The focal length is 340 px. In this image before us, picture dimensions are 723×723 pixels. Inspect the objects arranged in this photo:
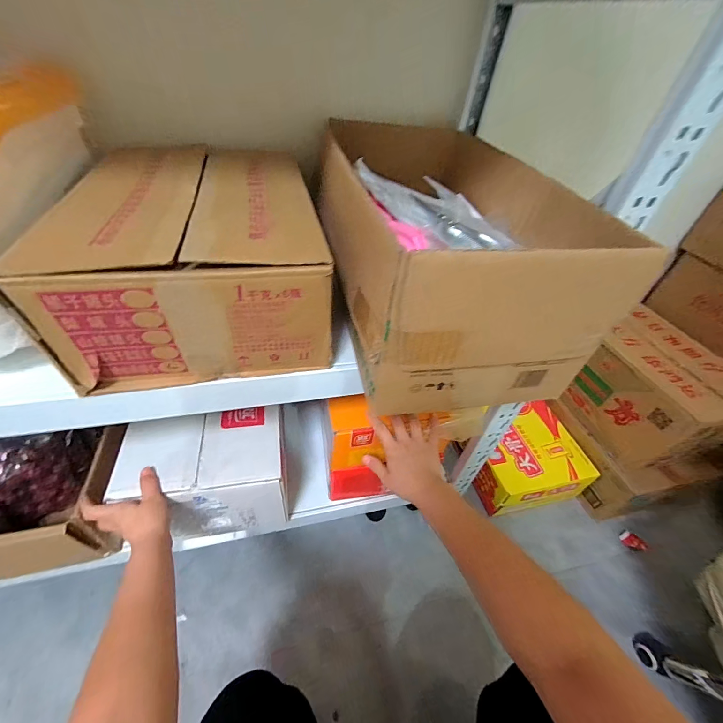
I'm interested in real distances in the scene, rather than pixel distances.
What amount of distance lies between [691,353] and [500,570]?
3.037 ft

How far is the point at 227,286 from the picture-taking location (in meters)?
0.295

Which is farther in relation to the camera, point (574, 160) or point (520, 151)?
point (520, 151)

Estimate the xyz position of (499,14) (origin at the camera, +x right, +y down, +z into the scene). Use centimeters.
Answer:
(21.6, -54.3, 53.0)

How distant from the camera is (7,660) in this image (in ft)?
2.296

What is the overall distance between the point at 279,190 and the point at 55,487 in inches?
26.62

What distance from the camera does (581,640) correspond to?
0.984 ft

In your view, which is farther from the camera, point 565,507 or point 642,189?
point 565,507

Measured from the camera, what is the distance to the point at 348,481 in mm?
674

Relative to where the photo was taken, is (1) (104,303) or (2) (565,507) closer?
(1) (104,303)

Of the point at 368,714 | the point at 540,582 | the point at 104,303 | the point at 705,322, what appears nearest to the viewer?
the point at 104,303

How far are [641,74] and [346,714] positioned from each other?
110.8cm

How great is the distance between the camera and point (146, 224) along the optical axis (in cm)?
32.5

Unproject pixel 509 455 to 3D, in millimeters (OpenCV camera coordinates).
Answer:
(425, 271, 970)

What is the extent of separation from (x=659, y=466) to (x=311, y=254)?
111.0 centimetres

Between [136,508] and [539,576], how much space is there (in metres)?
0.521

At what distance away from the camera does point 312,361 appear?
397 mm

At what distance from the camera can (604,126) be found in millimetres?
383

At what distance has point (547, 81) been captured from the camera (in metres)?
0.451

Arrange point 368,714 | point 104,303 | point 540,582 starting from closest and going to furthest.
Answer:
point 104,303 < point 540,582 < point 368,714

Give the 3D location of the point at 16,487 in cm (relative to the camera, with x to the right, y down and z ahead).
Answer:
(-60.9, 22.3, 59.7)

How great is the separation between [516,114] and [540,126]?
0.186 ft

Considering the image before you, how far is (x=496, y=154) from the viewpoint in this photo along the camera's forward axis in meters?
0.531
